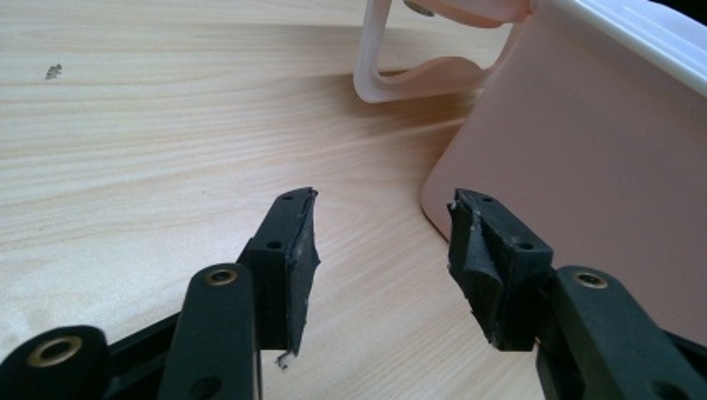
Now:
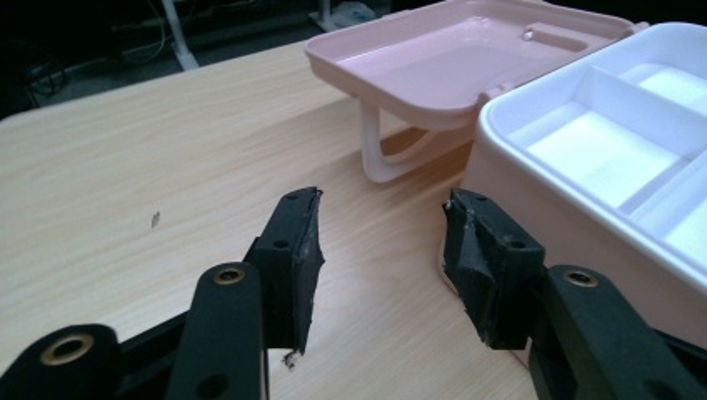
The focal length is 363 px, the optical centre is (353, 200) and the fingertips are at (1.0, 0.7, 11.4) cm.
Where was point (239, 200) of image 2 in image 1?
[185, 82]
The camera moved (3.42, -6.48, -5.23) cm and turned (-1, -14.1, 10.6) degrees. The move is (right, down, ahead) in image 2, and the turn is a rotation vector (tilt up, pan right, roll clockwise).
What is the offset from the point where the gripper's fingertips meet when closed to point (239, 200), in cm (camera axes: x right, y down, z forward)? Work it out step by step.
In image 1: (185, 82)
Lens distortion: small
Without the rotation = (185, 82) rotated by (1, 14.1, -10.6) degrees = (266, 108)
Shift in y = 108 − 200 = -92 px
Pixels from centre = 108 − 200 = -92 px
Depth = (focal length × move down − pixels from centre × move ahead) / shift = (363 × (-6.48) − (-92) × (-5.23)) / (-92) = (-2352.24 − 481.16) / (-92) = -2833.4 / (-92) = 30.8 cm
Right of the camera = (x − centre x) × depth / focal length = (239 − 353) × 30.8 / 363 = -9.7 cm
Down from the camera = (y − centre y) × depth / focal length = (200 − 200) × 30.8 / 363 = 0.0 cm
Offset = (right, down, depth) − fingertips = (-9.7, 0.0, 30.8) − (1.0, 0.7, 11.4) = (-10.7, -0.7, 19.4) cm
Would the fingertips close on that exact spot? no
